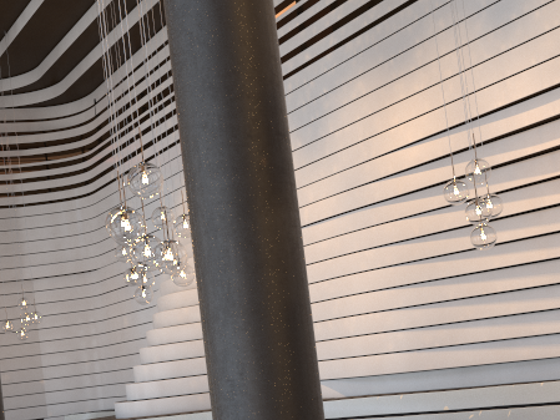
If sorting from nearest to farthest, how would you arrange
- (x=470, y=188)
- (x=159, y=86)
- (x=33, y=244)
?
(x=470, y=188), (x=159, y=86), (x=33, y=244)

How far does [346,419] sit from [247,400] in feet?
20.2

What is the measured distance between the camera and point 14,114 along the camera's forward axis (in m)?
16.2

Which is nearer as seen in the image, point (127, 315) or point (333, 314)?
point (333, 314)

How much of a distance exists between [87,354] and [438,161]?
8.39 m

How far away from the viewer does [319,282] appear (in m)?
10.0

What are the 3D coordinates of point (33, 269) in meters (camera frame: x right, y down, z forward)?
(-3.50, 0.86, 15.68)

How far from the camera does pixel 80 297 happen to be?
15620 millimetres

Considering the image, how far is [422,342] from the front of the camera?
895 cm

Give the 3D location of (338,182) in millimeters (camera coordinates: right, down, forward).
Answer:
(516, -236, 9671)

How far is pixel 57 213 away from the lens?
15.8m

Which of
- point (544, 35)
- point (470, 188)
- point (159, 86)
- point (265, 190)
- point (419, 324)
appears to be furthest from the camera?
point (159, 86)

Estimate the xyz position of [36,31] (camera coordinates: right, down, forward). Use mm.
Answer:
(-3047, -2223, 14090)

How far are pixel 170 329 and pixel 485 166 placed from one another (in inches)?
206

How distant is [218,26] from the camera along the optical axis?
12.0ft

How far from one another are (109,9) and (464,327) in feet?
21.1

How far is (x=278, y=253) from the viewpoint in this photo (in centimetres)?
359

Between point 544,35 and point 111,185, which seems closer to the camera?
point 544,35

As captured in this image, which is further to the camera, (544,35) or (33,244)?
(33,244)

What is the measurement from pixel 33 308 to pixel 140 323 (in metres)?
2.34

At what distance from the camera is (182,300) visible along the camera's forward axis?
11.6 metres

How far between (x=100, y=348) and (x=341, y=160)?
695 centimetres

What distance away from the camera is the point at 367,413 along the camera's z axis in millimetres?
9339
